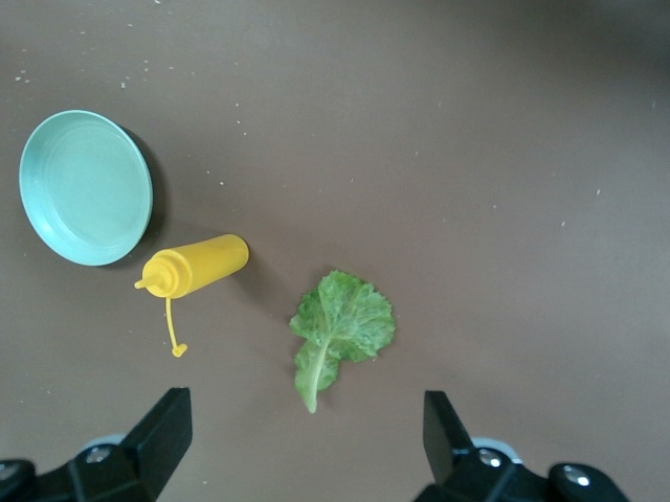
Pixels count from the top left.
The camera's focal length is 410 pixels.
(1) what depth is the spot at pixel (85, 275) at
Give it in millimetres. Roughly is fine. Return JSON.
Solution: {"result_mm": 572}
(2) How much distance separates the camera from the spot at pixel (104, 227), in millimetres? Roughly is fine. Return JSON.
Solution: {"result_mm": 545}
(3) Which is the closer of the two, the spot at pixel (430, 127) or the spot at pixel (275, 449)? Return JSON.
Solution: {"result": "spot at pixel (430, 127)"}
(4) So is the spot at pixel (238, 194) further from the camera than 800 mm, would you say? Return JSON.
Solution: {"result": false}
